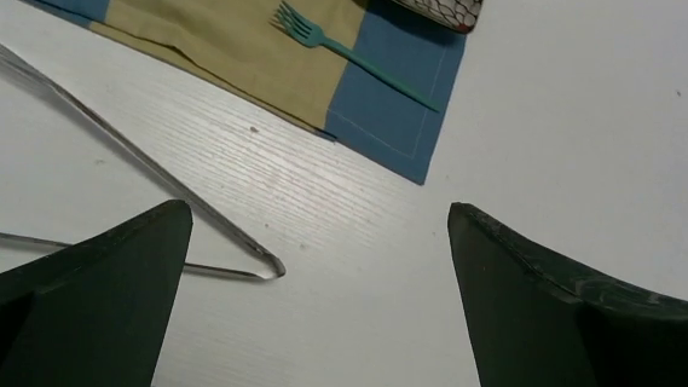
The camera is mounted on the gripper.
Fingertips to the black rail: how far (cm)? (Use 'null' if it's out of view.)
null
